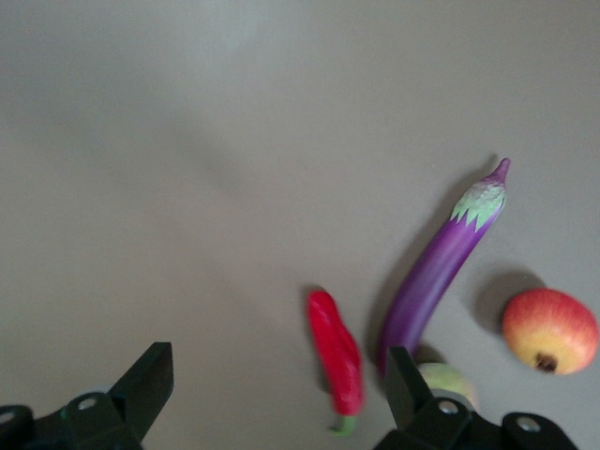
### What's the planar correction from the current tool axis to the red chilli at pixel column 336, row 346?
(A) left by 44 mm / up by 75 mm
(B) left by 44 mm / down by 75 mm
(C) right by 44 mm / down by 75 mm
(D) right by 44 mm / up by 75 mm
(C) right by 44 mm / down by 75 mm

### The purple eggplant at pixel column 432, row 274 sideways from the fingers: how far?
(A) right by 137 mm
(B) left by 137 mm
(A) right by 137 mm

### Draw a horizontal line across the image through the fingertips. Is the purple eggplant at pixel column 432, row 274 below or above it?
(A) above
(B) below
(A) above

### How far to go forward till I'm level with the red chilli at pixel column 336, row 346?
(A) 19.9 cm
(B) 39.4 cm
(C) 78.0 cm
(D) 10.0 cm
(A) 19.9 cm

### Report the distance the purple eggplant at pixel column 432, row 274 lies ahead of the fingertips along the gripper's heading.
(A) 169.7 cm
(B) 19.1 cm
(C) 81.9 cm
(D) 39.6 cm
(B) 19.1 cm

